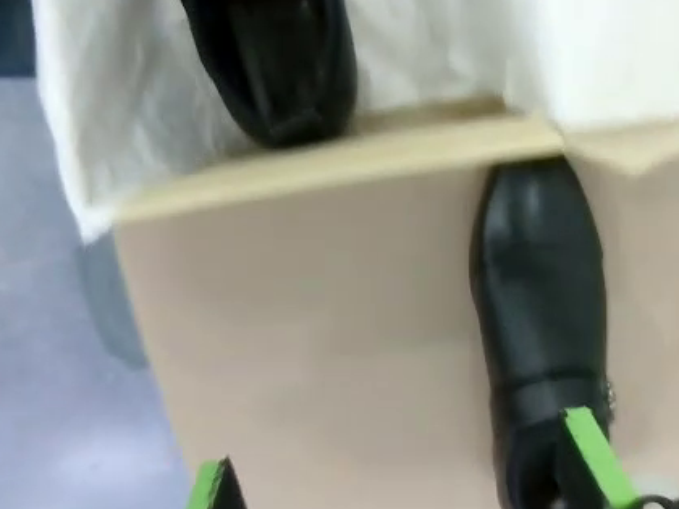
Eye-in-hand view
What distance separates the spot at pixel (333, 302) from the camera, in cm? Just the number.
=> 38.6
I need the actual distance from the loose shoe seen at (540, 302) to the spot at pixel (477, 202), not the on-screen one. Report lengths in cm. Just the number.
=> 7.7
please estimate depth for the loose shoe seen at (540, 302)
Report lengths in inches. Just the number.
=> 12.8
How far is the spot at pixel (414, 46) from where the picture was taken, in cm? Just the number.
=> 33.3
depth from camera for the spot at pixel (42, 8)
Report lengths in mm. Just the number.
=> 224
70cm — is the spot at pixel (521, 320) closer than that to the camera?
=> yes
